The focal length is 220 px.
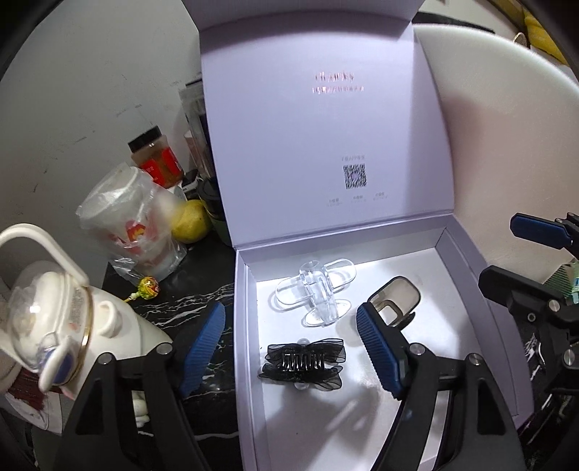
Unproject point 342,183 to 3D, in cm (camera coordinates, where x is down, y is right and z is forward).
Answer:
(-5.0, 4.4, 17.2)

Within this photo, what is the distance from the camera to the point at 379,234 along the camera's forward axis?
19.4cm

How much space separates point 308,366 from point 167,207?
0.231 meters

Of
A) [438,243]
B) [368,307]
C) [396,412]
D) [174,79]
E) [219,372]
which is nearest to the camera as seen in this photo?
[368,307]

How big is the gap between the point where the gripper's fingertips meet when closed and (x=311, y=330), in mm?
74

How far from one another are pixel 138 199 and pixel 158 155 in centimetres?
14.6

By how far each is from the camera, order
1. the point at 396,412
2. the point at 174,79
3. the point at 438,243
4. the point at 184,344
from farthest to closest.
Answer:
the point at 174,79 > the point at 438,243 > the point at 396,412 > the point at 184,344

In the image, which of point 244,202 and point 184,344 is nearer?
point 184,344

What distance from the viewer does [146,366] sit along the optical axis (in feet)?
0.195

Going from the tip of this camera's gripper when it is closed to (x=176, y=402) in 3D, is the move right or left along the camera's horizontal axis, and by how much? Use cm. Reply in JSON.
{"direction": "left", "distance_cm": 3.3}

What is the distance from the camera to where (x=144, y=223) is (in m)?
0.206

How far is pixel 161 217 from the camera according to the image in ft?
0.759

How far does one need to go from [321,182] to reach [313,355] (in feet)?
0.441

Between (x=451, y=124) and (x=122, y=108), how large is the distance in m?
0.458

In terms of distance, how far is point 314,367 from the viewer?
0.474 ft

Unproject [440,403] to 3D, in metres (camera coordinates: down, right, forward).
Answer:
(0.137, 0.131, 0.121)

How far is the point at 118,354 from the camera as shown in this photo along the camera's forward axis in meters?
0.095

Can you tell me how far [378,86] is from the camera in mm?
145

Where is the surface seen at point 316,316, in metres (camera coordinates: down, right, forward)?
(0.065, 0.026, 0.195)

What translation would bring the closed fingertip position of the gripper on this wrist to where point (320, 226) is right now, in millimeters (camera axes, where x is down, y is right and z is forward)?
(-51, 26, 53)

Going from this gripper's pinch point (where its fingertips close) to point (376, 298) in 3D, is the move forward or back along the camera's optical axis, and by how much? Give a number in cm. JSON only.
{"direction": "forward", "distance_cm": 2.5}

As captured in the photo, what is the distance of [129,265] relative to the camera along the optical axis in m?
0.208

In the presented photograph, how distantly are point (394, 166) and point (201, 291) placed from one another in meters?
0.234

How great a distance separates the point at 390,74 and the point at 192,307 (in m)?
0.309

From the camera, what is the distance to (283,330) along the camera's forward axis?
0.192m

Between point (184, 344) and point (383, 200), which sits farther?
point (383, 200)

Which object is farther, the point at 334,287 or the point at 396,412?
the point at 334,287
